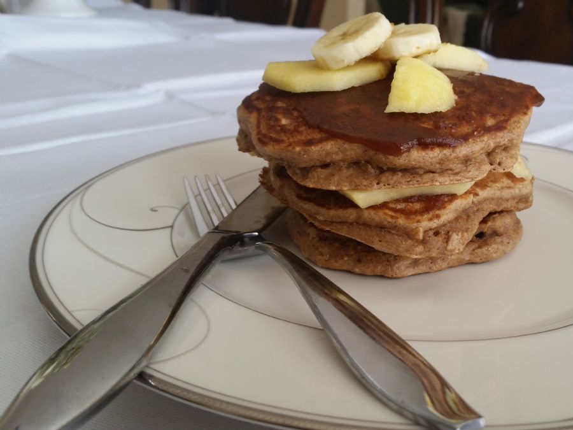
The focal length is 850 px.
Which is largest, the pineapple chunk at pixel (402, 193) or the stack of pancakes at pixel (388, 162)?
A: the pineapple chunk
B: the stack of pancakes
Answer: B
How far away from the viewer does the stack of pancakes at pixel (388, 162) sit?
A: 299.6 centimeters
B: 28.5 centimeters
C: 136.7 centimeters
D: 62.4 centimeters
Answer: B
Edge to edge, how wide is the fork tines?
Answer: 2.1 centimeters.
Measure longest side of the pancake at pixel (388, 137).
A: 10.0 centimeters
B: 14.8 centimeters
Answer: A
Estimate the distance between the camera and the fork tines.
A: 19.8 centimeters
B: 34.1 centimeters
Answer: B
